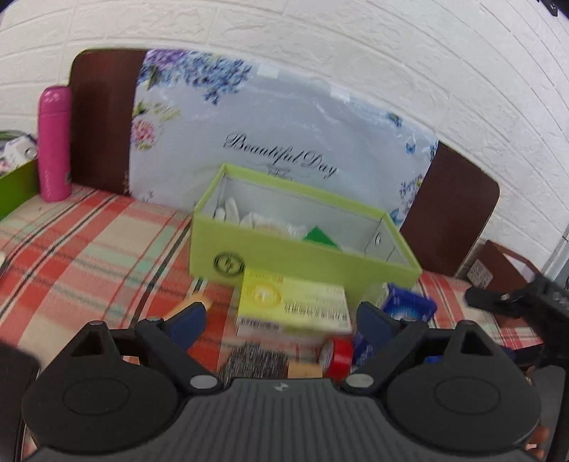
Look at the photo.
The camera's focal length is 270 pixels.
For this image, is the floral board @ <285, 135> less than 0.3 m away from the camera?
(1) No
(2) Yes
(1)
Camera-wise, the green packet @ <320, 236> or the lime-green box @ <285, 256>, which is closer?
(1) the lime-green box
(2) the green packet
(1)
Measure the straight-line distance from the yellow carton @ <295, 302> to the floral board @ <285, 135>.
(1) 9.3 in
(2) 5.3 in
(1)
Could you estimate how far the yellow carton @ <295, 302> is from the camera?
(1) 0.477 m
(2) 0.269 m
(2)
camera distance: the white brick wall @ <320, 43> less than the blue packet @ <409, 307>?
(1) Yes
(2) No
(2)
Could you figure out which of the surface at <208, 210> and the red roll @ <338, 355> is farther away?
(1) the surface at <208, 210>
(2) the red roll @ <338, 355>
(1)
